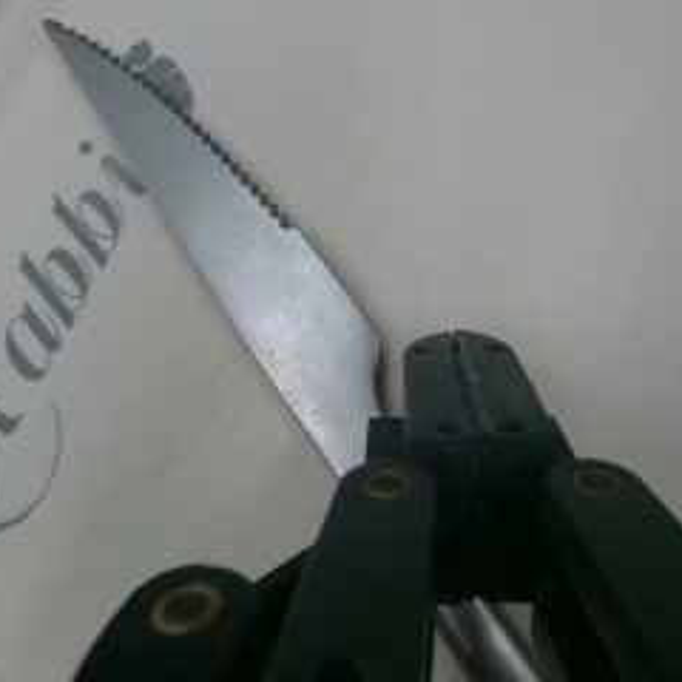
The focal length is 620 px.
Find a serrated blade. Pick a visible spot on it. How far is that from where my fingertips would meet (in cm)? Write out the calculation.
Where the fingertips would meet: at (456, 382), depth ~ 11.4 cm
Serrated blade: at (296, 316), depth ~ 11.8 cm
Ahead = object depth - fingertip depth = 11.8 - 11.4 = 0.4 cm
Right of the fingertips ~ -3.0 cm
Down from the fingertips ~ -1.2 cm
Distance = sqrt(ahead**2 + right**2 + down**2) = sqrt(0.4**2 + (-3.0)**2 + (-1.2)**2) = 3.3 cm
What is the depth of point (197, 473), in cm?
11.7
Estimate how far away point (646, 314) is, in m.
0.116
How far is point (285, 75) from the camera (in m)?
0.130
